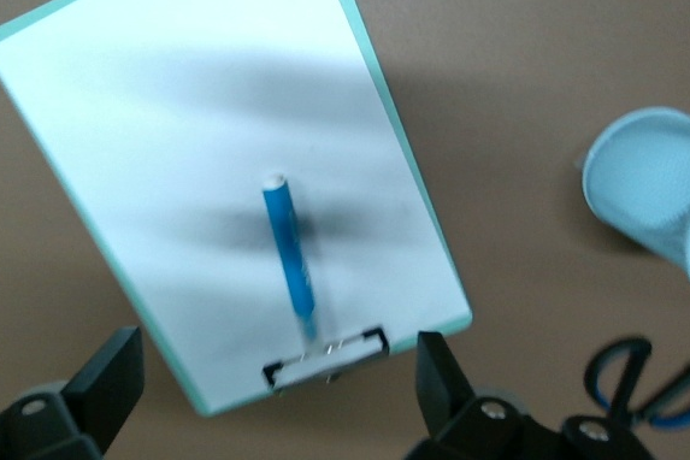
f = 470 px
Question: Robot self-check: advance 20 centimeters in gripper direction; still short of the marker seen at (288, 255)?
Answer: no

